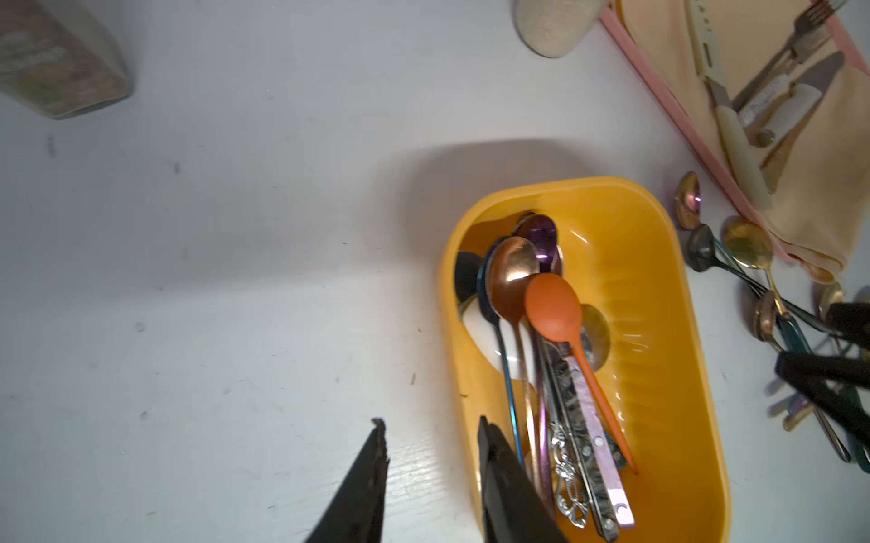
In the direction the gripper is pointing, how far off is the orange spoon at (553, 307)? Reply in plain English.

Approx. 4.3 inches.

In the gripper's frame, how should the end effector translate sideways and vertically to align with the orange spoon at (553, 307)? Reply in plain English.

It's 3.2 inches right and 1.1 inches down in the gripper's frame.

